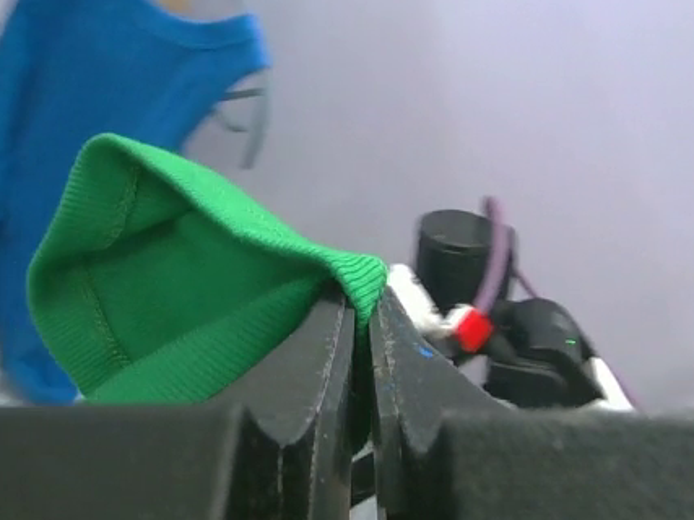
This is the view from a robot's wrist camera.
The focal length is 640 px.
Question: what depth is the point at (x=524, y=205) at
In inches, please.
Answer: 28.6

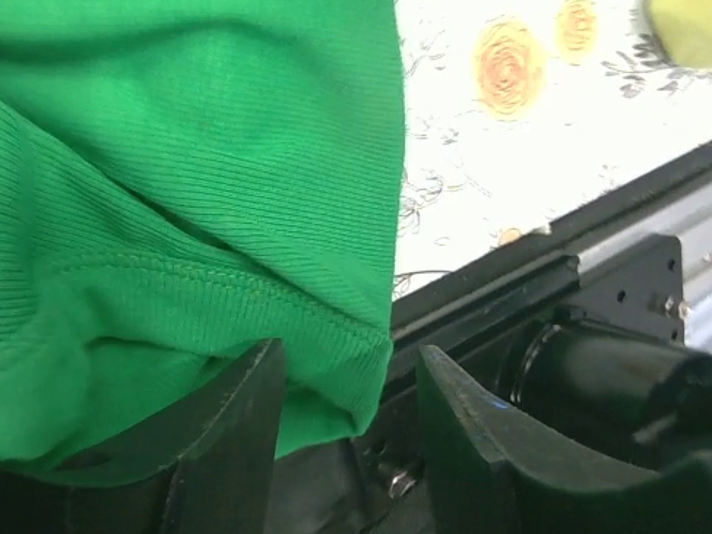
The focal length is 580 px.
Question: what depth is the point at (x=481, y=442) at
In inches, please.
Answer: 3.3

